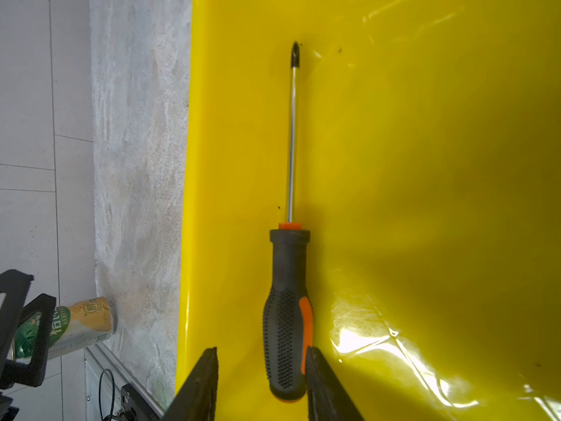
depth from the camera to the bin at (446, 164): 11.0 cm
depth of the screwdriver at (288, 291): 12.4 cm
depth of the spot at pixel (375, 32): 12.5 cm
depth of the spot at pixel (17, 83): 37.9 cm
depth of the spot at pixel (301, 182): 15.1 cm
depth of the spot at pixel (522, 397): 9.9 cm
